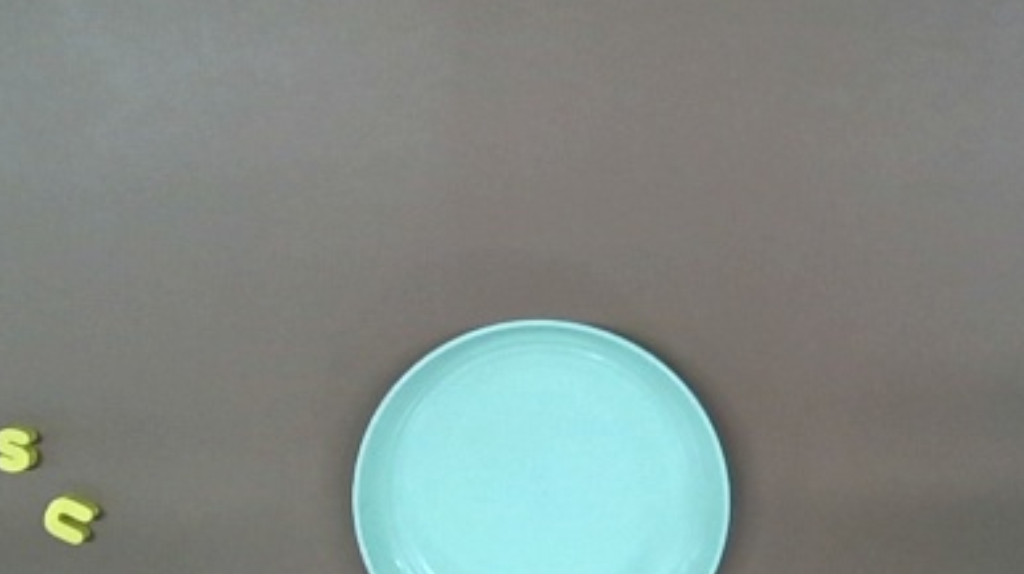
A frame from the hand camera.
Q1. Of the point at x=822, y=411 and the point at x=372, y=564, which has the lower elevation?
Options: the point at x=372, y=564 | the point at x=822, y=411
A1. the point at x=822, y=411

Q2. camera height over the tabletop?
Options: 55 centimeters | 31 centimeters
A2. 55 centimeters

